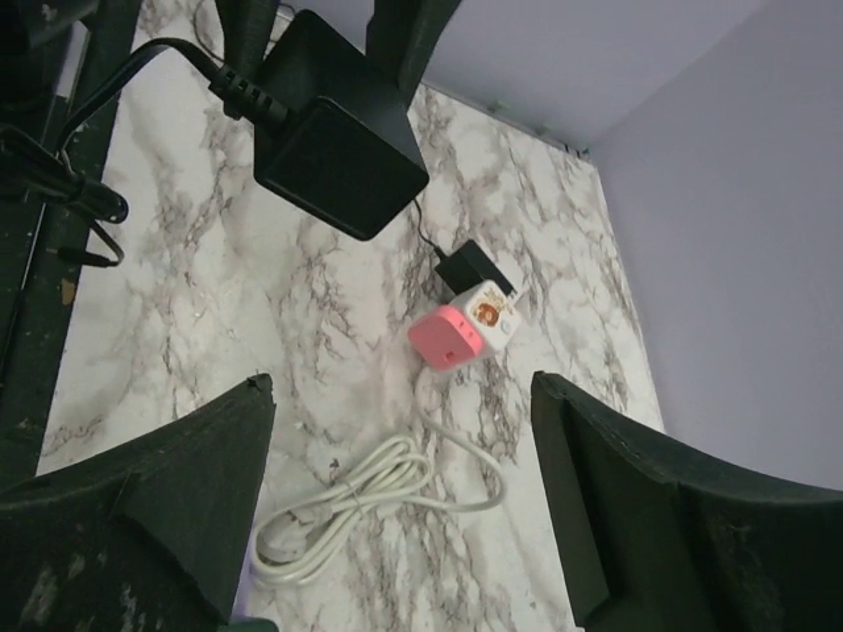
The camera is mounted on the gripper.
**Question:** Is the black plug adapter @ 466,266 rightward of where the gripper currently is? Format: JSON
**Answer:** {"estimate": true}

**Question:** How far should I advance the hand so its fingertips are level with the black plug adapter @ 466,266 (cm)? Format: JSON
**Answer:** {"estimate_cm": 29.9}

